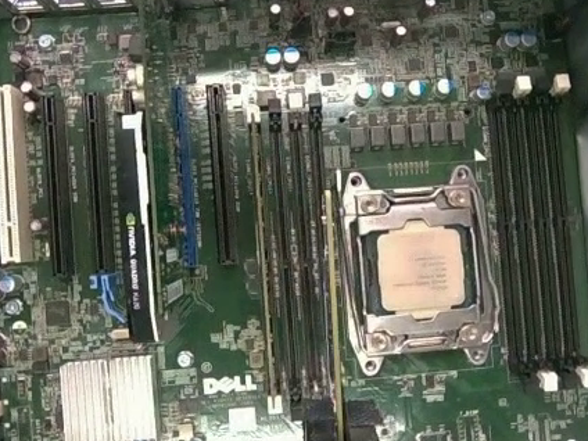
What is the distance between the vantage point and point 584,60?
27.6 centimetres

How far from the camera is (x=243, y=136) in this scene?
0.924 ft

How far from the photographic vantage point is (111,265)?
27.5 cm

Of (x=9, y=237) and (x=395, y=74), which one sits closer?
(x=9, y=237)

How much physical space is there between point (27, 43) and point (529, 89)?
0.254 m

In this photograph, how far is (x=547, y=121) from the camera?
0.285 m

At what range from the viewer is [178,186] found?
25.2cm

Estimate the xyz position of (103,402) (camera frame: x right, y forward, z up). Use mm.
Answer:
(-92, 267, -88)

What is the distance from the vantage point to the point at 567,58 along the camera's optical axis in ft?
0.945

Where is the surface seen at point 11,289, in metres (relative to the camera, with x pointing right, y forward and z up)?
(-0.137, 0.268, -0.033)

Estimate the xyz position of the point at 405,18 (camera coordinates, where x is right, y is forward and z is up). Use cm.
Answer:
(5.9, 28.6, 10.6)

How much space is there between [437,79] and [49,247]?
21.7 cm

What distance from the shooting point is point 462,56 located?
0.287 metres

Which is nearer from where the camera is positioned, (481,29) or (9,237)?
(9,237)

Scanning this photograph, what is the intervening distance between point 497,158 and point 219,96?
0.480ft

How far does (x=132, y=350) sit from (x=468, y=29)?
240mm

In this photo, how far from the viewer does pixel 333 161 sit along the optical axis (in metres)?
0.284

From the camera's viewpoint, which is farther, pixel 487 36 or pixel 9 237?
pixel 487 36

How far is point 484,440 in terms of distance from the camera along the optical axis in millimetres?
282

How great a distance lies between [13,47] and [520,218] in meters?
0.275

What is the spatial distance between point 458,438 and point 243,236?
6.00 inches
